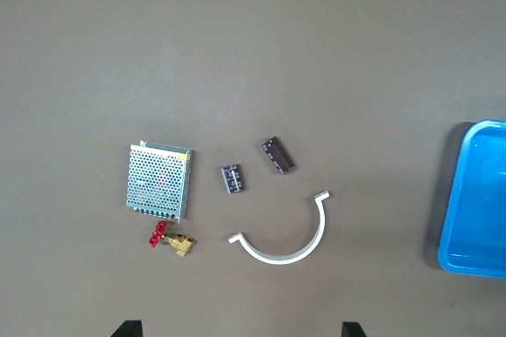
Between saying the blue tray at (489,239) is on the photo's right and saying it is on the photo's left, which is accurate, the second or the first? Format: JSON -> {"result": "the first"}
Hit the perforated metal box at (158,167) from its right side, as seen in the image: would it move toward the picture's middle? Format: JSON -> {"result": "no"}
